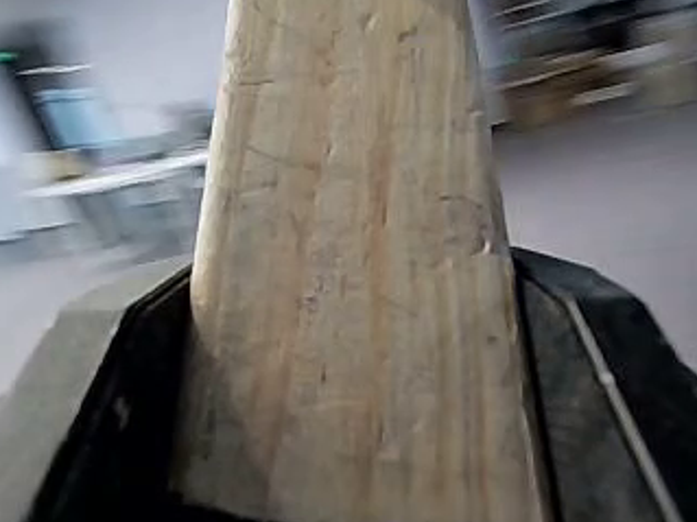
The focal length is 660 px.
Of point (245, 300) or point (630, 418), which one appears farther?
point (245, 300)

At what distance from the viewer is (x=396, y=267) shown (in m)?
0.080

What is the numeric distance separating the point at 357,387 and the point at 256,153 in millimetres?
34

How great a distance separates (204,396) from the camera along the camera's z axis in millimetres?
76

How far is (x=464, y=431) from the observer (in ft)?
0.237

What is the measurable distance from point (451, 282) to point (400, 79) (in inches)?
1.21

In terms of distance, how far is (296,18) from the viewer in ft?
0.314

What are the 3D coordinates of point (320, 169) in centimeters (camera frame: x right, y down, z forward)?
(-0.4, -1.2, 8.7)

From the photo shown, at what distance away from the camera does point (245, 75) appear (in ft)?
0.304

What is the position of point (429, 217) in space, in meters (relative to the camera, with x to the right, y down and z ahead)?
(0.010, -0.006, 0.083)

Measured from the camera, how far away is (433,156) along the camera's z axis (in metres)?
0.086

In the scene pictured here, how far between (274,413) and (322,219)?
0.025 m

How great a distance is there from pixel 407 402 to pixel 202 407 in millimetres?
23

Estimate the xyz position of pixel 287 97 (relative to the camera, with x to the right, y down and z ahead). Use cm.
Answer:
(-0.8, -2.3, 9.1)

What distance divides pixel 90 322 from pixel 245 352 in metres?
0.017

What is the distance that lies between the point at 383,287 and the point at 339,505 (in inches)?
0.97

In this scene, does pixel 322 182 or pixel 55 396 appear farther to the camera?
pixel 322 182

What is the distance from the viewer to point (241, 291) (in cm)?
8.1

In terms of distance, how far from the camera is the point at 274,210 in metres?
0.085

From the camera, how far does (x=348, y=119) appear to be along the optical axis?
0.089m

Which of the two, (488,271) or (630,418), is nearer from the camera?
(630,418)
